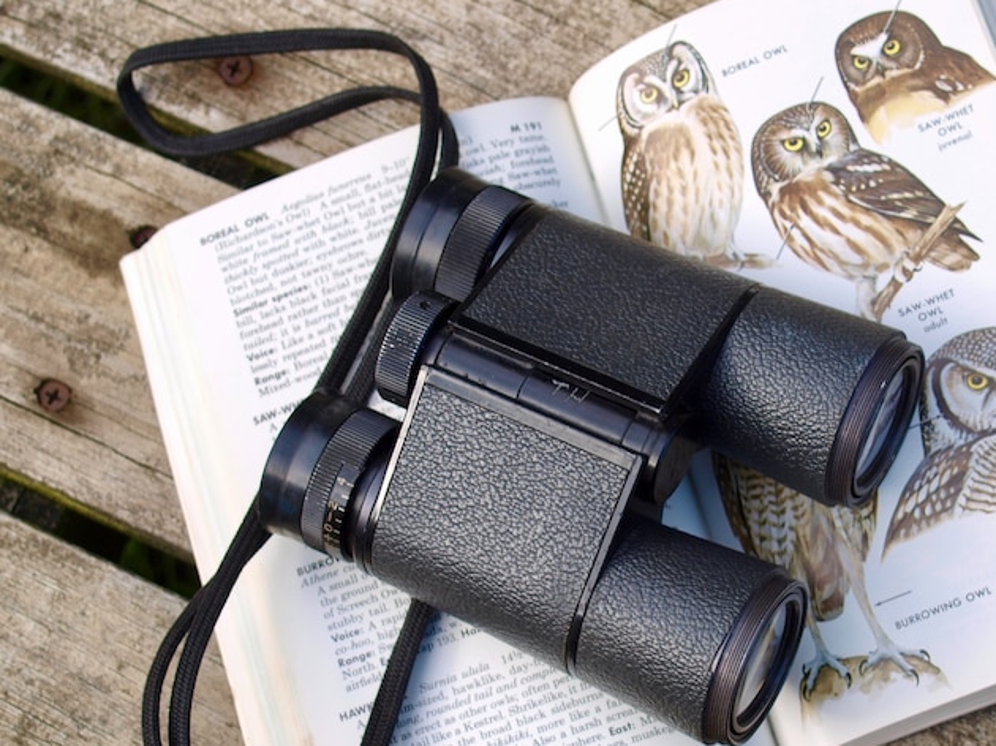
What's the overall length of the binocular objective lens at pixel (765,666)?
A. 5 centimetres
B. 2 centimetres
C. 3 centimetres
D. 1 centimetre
C
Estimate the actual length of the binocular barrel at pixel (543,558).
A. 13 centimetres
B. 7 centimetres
A
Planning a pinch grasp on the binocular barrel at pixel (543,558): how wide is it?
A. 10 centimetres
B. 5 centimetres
B
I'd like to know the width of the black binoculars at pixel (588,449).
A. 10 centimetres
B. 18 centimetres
A
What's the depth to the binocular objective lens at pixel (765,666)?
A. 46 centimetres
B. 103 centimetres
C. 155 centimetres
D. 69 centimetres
A
